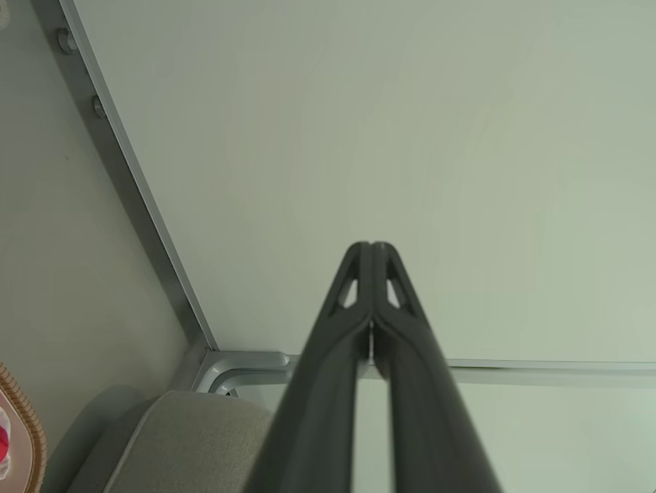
Tell me the distance from the camera to pixel 107,347.
701 mm from the camera.

what is distance of pixel 237,125 to the camera
The camera is 594 mm from pixel 237,125.

camera-to-pixel 14,270 minus camera-to-pixel 7,422?
It's 144 mm farther away.

Let me know whether pixel 470,105 is farther from the camera than 1300 mm. Write 1 for yes and 0 for no.
0

Camera-to-pixel 129,99 range?
Close to 594 mm.

Where along the depth axis is pixel 305,218, counting from the camera?
Roughly 674 mm from the viewpoint.

